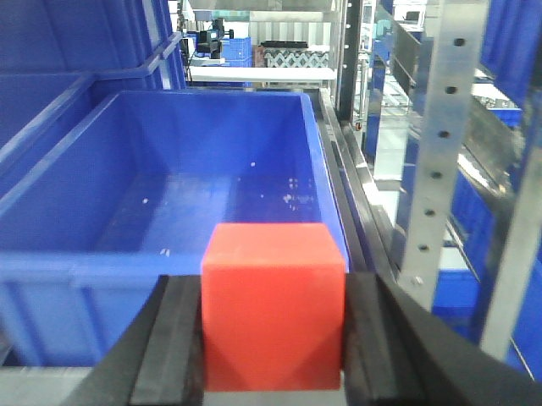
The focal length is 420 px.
**What distance is the red block seen at <273, 305> from the camera at, in cm? Digits only.**
9.5

**What is the distance between the camera and the point at <145, 221>, in cm? Digits only.**
68.2

**The point at <346, 106> or the point at <367, 279>, farther from camera?**
point at <346, 106>

